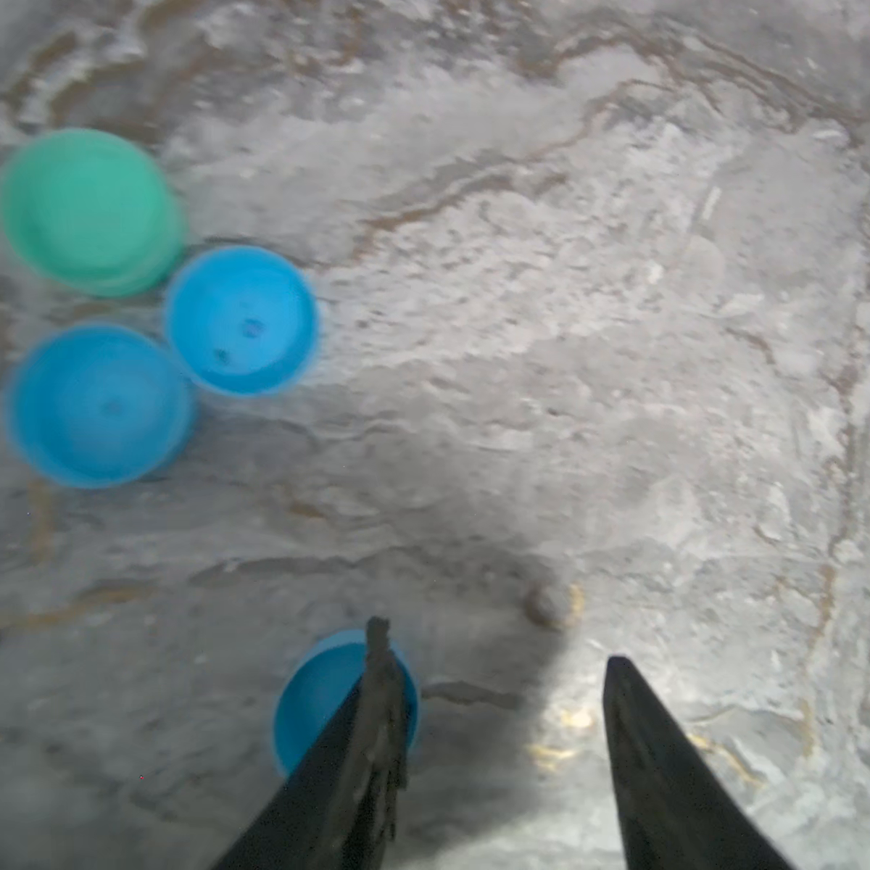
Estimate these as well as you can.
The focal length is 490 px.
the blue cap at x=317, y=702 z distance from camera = 94 mm.
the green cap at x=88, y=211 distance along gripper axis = 31 mm.
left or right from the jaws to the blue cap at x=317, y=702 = Left.
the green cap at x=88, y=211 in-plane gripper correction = 75 mm to the left, then 78 mm up.
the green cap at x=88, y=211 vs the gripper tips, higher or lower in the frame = Higher.
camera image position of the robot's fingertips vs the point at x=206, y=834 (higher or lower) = Higher.
